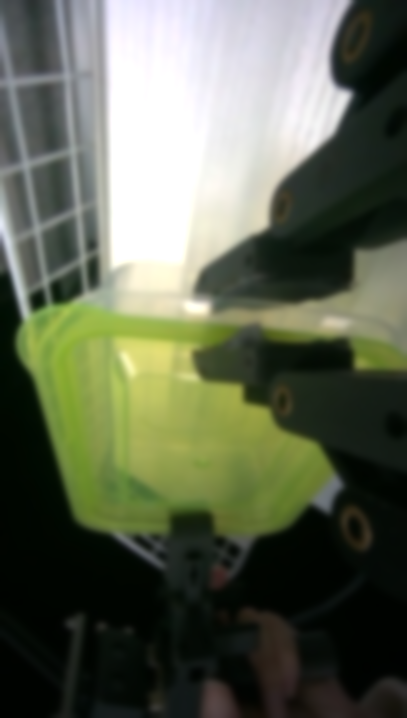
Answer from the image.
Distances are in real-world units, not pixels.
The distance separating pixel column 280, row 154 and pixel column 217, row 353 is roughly 86mm.
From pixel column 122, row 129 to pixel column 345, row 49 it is 119mm.
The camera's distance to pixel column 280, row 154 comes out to 132mm.
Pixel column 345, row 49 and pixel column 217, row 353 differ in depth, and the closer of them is pixel column 345, row 49.
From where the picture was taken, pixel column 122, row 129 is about 149mm away.
